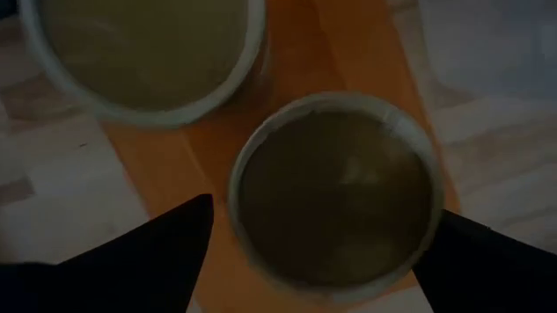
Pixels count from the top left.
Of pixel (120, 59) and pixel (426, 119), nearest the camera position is pixel (120, 59).
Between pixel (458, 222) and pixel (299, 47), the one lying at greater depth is pixel (299, 47).
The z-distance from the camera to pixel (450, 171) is 7.6 inches.
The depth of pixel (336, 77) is 7.1 inches.
